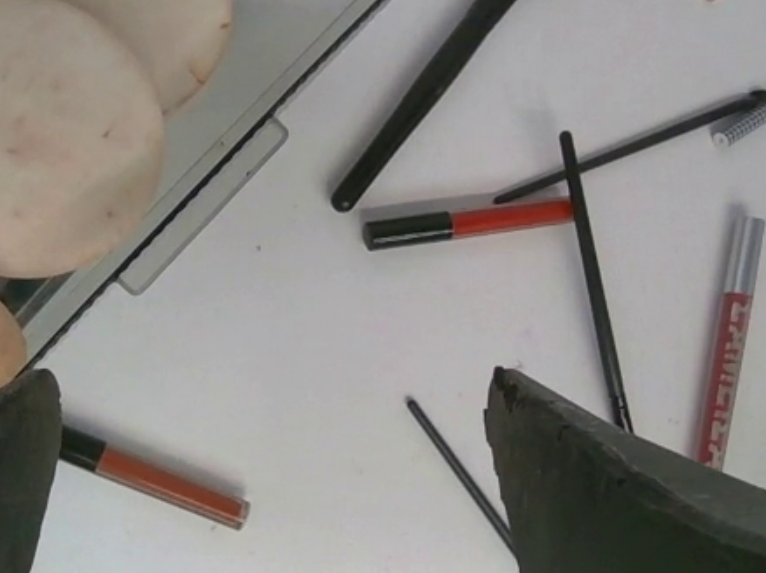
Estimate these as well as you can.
How much space is there between your fingertips and the red lip tube located at (427,227)?
A. 9 cm
B. 4 cm
C. 2 cm
D. 20 cm
Answer:
D.
